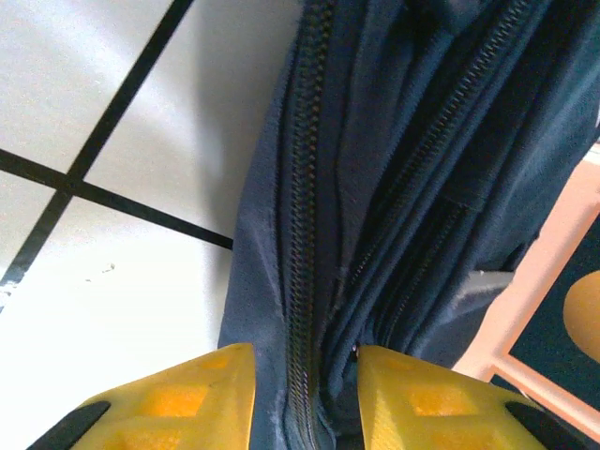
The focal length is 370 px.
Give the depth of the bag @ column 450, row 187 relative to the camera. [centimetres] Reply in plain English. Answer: The z-distance from the camera to the bag @ column 450, row 187 is 11.5 cm.
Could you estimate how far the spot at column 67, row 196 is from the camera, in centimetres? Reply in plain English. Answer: In camera coordinates, the spot at column 67, row 196 has a depth of 8.7 cm.
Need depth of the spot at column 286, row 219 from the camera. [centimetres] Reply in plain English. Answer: Measured from the camera, the spot at column 286, row 219 is 9.4 cm away.
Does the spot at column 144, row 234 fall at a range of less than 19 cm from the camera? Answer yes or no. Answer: yes
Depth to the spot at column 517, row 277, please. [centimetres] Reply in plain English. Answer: In camera coordinates, the spot at column 517, row 277 has a depth of 68.9 cm.
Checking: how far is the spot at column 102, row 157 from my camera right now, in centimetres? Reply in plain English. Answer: The spot at column 102, row 157 lies at roughly 8.9 cm from the camera.
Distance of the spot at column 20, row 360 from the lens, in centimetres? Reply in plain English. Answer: Relative to the camera, the spot at column 20, row 360 sits at a depth of 9.9 cm.
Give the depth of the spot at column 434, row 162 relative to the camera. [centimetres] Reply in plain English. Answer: The depth of the spot at column 434, row 162 is 10.1 cm.
